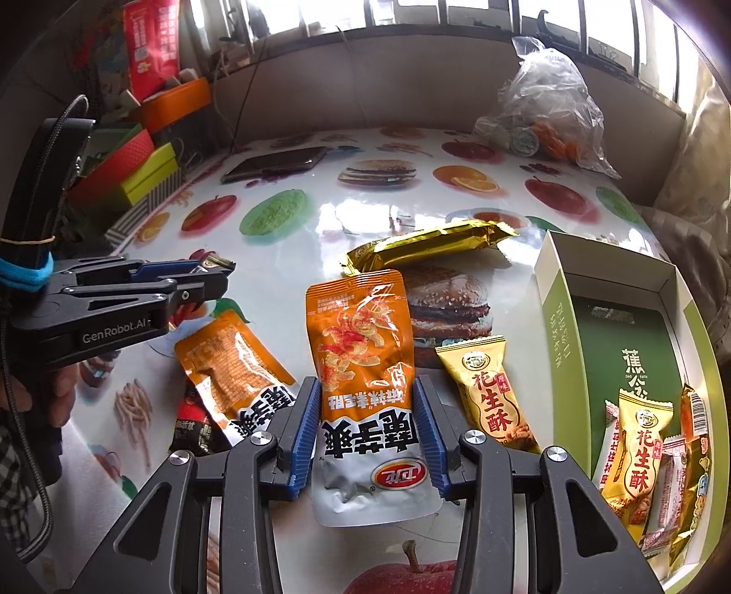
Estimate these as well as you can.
Query: How far off is the orange pouch @ (361, 366) from the green box @ (562, 320), in centimetres? Just the number.
Result: 11.2
Query: From the spot at pixel (422, 95), how far is the spot at pixel (389, 378), in centimetres? Just the number.
Result: 53.9
Query: Find the real distance, not the image one, between the spot at pixel (493, 139) and the spot at pixel (186, 244). [centimetres] Just the number.
Result: 45.9
Query: Which is closer to the camera if you compare the green box @ (562, 320) and the spot at pixel (422, 95)?
Result: green box @ (562, 320)
Query: What distance separates the orange pouch @ (361, 366) from the camera, in centimetres? Just the number.
Result: 12.1
Query: From the camera's point of view, is the spot at pixel (389, 378) more than 17 centimetres away?
Result: No
Query: depth of the spot at pixel (493, 139)
[centimetres] Just the number.
Result: 34.8
